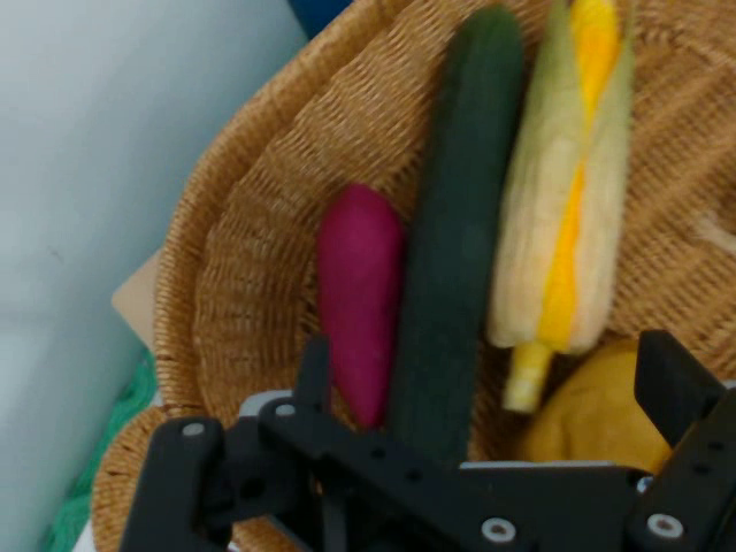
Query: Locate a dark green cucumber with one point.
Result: [453, 253]
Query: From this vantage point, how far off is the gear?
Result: not in view
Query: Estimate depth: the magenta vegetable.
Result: approximately 31.9 cm
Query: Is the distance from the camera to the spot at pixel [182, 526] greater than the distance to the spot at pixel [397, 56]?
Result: no
